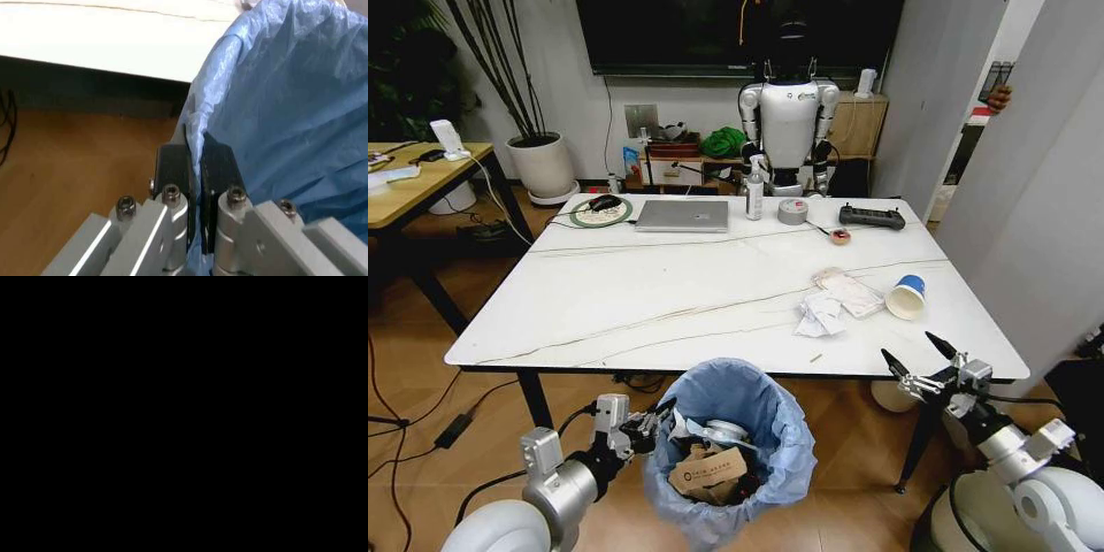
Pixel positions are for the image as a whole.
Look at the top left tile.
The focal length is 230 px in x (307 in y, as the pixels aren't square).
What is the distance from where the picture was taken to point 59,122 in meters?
1.000

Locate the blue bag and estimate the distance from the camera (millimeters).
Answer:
[285, 109], 211 millimeters

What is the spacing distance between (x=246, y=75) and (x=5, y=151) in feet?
3.303

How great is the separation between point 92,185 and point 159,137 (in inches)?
16.48

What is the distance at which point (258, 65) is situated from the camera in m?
0.167

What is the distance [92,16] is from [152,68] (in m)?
0.083

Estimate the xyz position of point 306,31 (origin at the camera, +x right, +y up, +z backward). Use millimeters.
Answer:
(88, 57, -165)

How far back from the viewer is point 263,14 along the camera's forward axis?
14.4 cm

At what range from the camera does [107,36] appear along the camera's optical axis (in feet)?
0.806

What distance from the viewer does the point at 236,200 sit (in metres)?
0.087

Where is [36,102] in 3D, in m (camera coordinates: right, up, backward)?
(-0.651, 0.118, -0.946)

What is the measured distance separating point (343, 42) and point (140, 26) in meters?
0.214

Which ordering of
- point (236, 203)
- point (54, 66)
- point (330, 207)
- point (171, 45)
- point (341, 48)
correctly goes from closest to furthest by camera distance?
point (236, 203) → point (341, 48) → point (54, 66) → point (330, 207) → point (171, 45)

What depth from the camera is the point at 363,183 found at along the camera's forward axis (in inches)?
8.55

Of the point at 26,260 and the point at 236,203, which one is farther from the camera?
the point at 26,260

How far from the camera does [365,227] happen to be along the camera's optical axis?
0.707 ft

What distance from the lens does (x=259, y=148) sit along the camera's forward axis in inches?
9.03

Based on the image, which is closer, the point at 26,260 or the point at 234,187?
the point at 234,187
